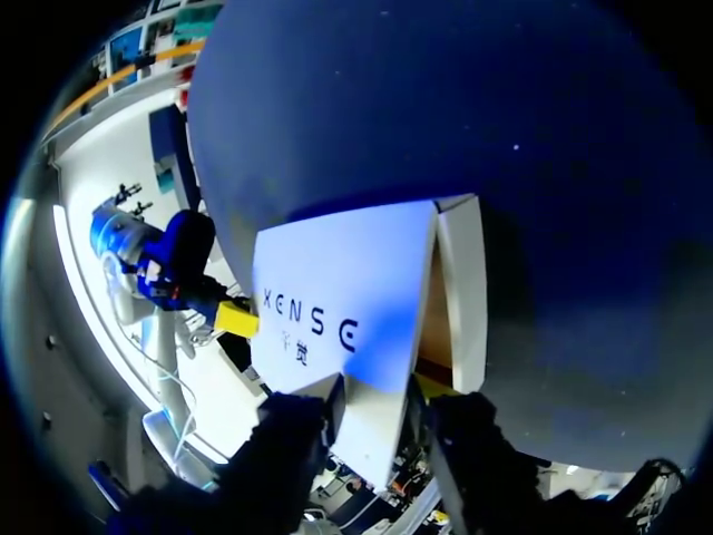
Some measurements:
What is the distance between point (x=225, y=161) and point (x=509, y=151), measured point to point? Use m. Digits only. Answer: 0.40
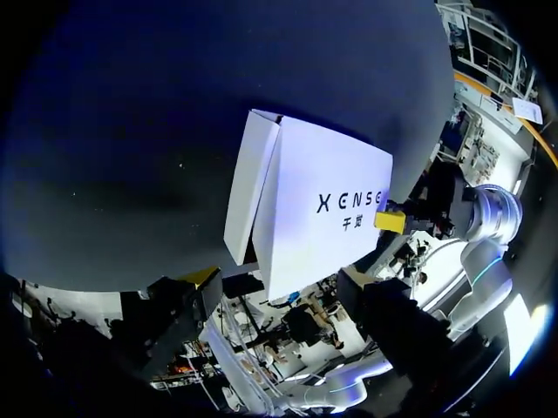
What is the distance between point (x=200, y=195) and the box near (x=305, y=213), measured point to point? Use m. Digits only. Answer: 0.09
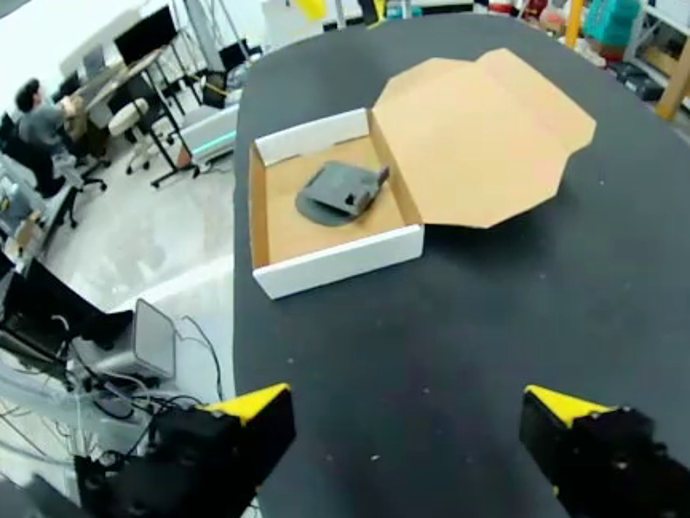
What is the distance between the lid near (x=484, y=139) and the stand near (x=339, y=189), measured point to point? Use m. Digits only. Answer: 0.15
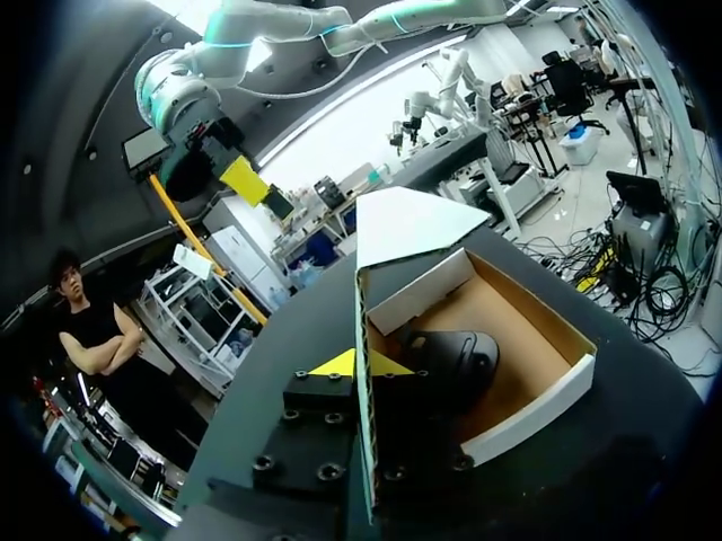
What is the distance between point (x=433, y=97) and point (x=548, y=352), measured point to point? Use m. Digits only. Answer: 1.48
